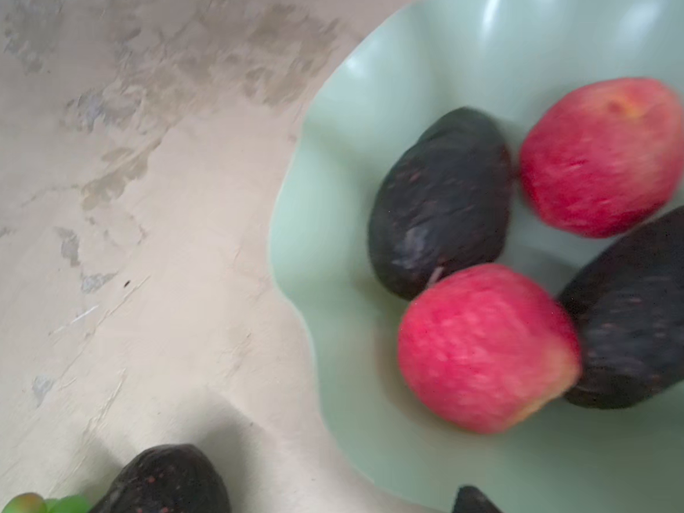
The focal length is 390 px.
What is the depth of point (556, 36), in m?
0.183
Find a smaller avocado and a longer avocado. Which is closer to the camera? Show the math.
Smaller avocado: at (442, 201), depth ≈ 15.4 cm
Longer avocado: at (683, 303), depth ≈ 12.8 cm
Comparison: 12.8 < 15.4
Answer: longer avocado
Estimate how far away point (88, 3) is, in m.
0.382
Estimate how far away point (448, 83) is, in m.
0.193
